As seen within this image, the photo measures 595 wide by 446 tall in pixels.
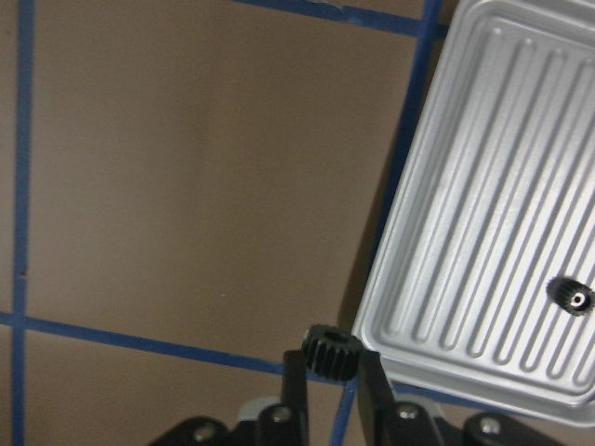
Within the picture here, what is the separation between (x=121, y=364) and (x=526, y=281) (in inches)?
11.36

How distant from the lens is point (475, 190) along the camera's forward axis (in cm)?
27.5

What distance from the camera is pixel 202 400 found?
0.318 metres

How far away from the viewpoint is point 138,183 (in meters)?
0.282

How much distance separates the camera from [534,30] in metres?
0.254

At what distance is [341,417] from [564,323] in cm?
16.9

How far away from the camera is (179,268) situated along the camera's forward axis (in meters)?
0.295

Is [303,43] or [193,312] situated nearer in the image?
[303,43]

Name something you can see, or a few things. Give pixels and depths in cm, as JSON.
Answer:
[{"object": "small black bearing gear", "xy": [333, 353], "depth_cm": 14.7}, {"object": "ribbed silver tray", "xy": [483, 232], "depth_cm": 28.1}]

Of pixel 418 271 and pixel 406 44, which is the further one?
pixel 418 271

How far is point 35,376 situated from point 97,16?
25.6 cm

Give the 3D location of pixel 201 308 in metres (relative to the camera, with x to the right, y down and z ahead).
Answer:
(-0.068, 0.060, 0.301)

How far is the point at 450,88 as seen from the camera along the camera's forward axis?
0.857 feet

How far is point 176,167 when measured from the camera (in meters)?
0.279

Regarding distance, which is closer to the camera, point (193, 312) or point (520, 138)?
point (520, 138)

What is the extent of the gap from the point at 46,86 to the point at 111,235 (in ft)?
0.333

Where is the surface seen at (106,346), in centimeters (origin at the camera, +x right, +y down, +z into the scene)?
(-13.8, 8.8, 31.0)

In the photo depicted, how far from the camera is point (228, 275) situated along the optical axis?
29.5cm
